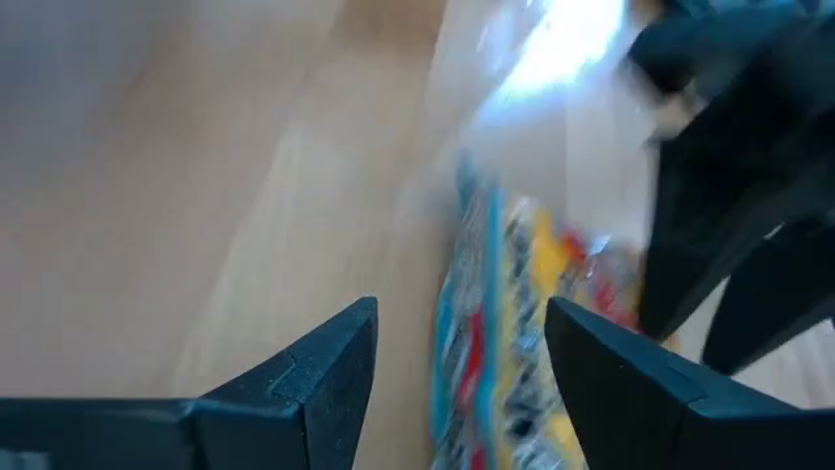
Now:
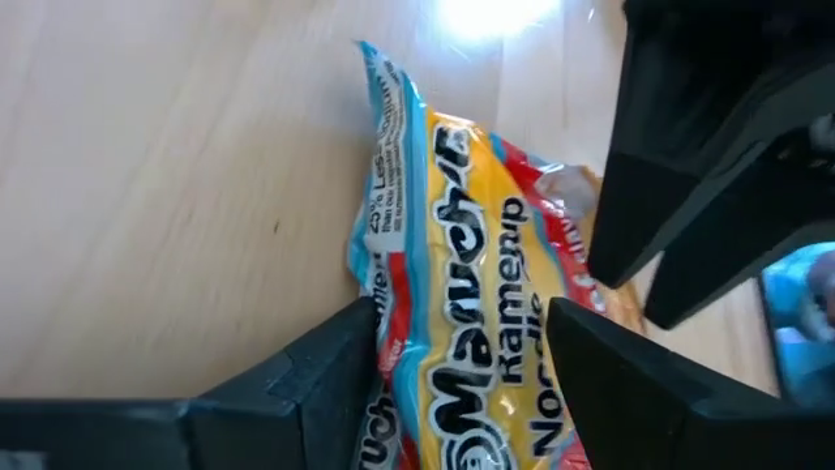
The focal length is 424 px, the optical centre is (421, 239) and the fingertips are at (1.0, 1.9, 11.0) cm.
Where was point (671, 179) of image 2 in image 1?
[691, 261]
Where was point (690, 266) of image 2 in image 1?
[736, 329]
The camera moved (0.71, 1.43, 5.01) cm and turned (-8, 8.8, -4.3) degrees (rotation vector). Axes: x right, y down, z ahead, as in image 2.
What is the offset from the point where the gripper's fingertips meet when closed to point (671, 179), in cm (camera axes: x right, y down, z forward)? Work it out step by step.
Match in image 1: (691, 261)
Lens distortion: small
With the camera's turn undone = (691, 261) rotated by (8, -8.8, 4.3) degrees = (607, 219)
Parallax in x = 607 - 671 = -64 px
Pixels from centre = 607 - 421 = 186 px
Depth = (focal length × move right - pixels from centre × move ahead) / parallax = (424 × 0.71 - 186 × 5.01) / (-64) = (301.04 - 931.86) / (-64) = -630.82 / (-64) = 9.9 cm
Right of the camera = (x - centre x) × depth / focal length = (671 - 421) × 9.9 / 424 = 5.8 cm
Down from the camera = (y - centre y) × depth / focal length = (179 - 239) × 9.9 / 424 = -1.4 cm
Offset = (right, down, depth) - fingertips = (5.8, -1.4, 9.9) - (1.0, 1.9, 11.0) = (4.8, -3.3, -1.1) cm
Would closing now pinch that exact spot? no
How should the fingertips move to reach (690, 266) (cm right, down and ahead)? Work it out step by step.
Match in image 1: (736, 329)
Lens distortion: small
With the camera's turn undone = (736, 329) rotated by (8, -8.8, 4.3) degrees = (635, 282)
Parallax in x = 635 - 690 = -55 px
Pixels from centre = 635 - 421 = 214 px
Depth = (focal length × move right - pixels from centre × move ahead) / parallax = (424 × 0.71 - 214 × 5.01) / (-55) = (301.04 - 1072.14) / (-55) = -771.1 / (-55) = 14.0 cm
Right of the camera = (x - centre x) × depth / focal length = (690 - 421) × 14.0 / 424 = 8.9 cm
Down from the camera = (y - centre y) × depth / focal length = (266 - 239) × 14.0 / 424 = 0.9 cm
Offset = (right, down, depth) - fingertips = (8.9, 0.9, 14.0) - (1.0, 1.9, 11.0) = (7.9, -1.0, 3.0) cm
Would closing now pinch that exact spot? no
